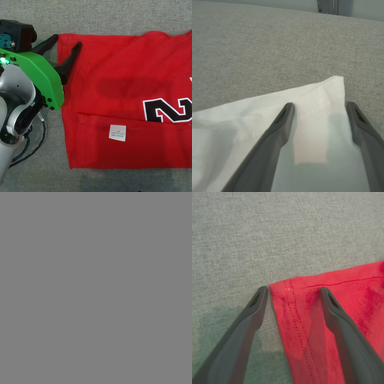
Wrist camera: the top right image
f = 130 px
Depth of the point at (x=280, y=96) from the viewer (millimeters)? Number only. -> 117
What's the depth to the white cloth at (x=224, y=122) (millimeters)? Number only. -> 121
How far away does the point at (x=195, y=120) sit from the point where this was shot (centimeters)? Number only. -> 12.7
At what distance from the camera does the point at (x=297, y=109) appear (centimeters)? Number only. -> 10.9
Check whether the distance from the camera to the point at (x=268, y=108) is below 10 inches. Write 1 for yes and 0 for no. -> 1
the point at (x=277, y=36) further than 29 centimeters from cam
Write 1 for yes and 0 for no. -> 0
